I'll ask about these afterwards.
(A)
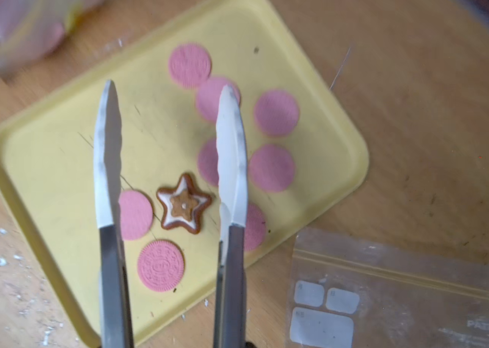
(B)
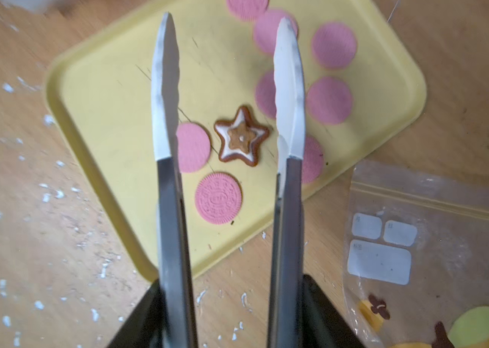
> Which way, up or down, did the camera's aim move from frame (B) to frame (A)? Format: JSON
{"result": "up"}
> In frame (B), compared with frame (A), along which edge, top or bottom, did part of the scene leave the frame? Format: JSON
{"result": "top"}
